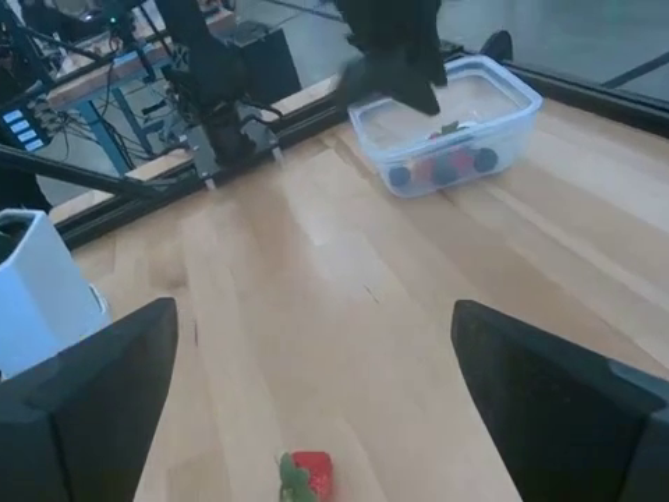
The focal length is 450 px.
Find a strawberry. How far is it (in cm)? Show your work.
Position in the image: (305, 466)
Edges: (282, 476), (331, 476)
Span in the image = 331 - 282 = 49 px
True span ≈ 3.0 cm
Distance from the camera = focal length × true span / span in the image = 450 × 3.0 / 49 = 27.6 cm
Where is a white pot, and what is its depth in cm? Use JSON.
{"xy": [24, 313], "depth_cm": 40.0}
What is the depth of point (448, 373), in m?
0.321
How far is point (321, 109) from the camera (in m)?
0.706
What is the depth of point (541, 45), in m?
2.572
